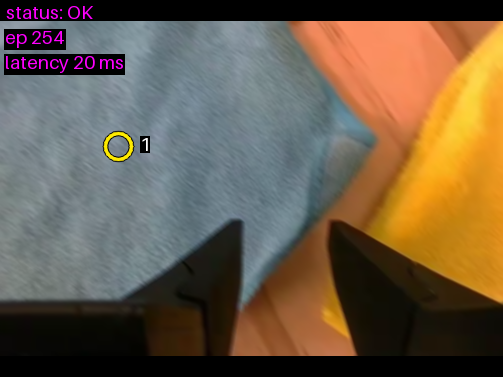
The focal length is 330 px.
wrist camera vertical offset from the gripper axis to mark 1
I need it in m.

Up 0.022 m

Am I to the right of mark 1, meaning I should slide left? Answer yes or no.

Yes

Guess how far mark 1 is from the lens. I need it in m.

0.134 m

